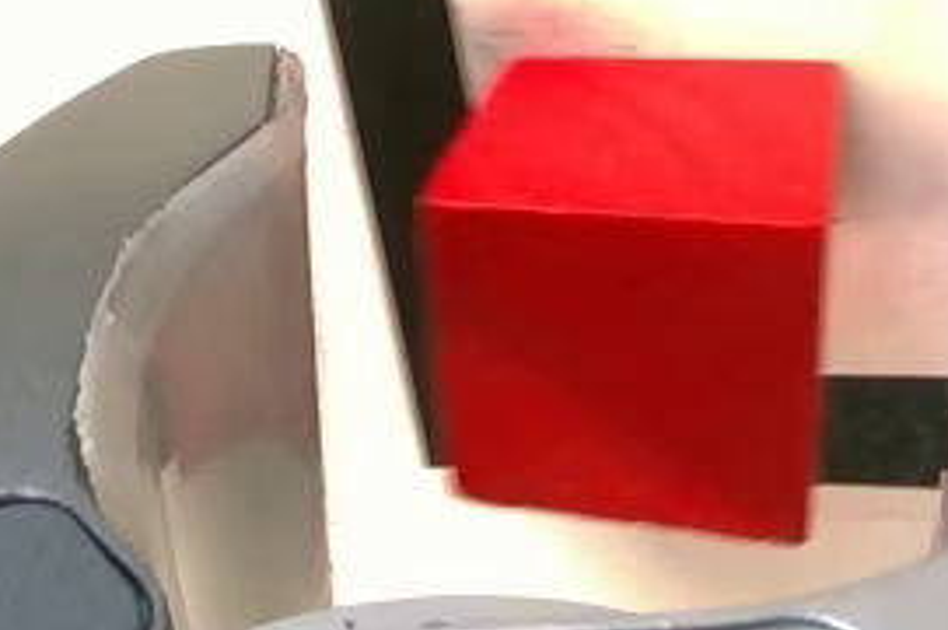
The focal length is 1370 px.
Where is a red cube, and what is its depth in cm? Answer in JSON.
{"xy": [624, 218], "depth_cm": 13.7}
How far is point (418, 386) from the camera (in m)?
0.20
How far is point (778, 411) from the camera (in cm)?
14.0
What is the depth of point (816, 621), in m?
0.06
